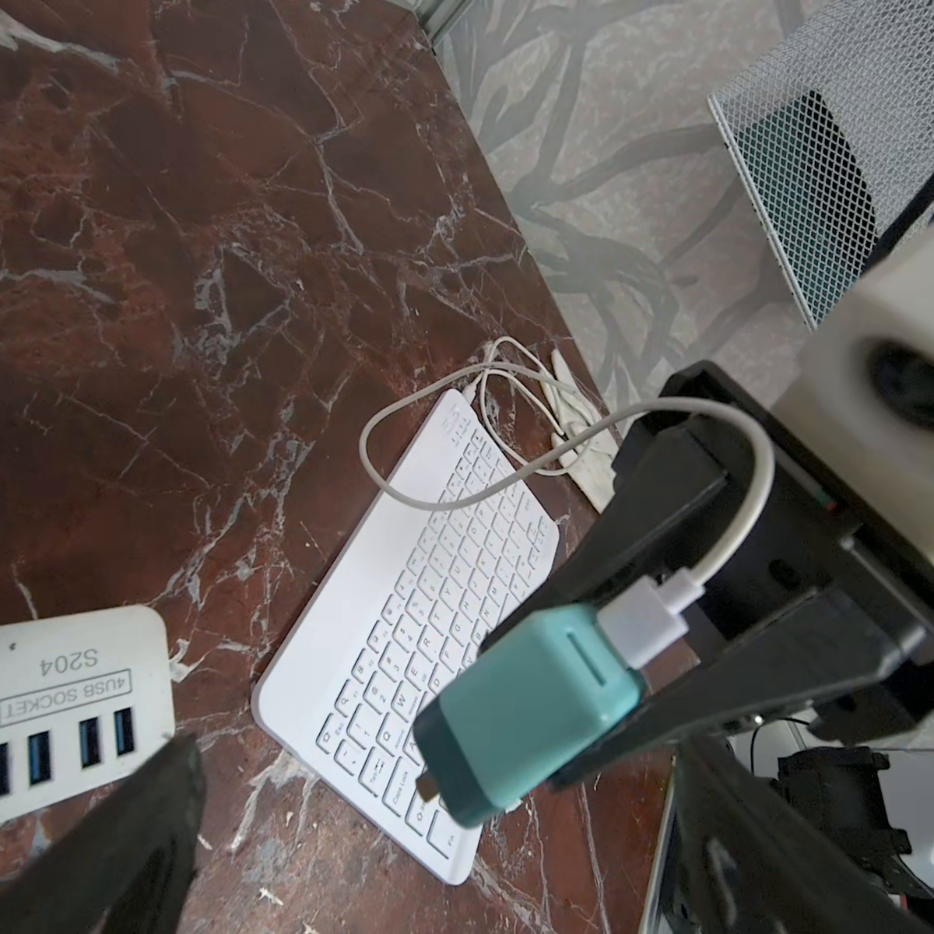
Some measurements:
How close are the fingertips to the teal USB adapter at (553, 686), distance-wise? [cm]

3.0

how much left or right till im lined up with the white wireless keyboard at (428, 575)
[cm] Positive means right.

-0.5

The white wireless keyboard — how far ahead of the fingertips along the approach axis? [cm]

19.3

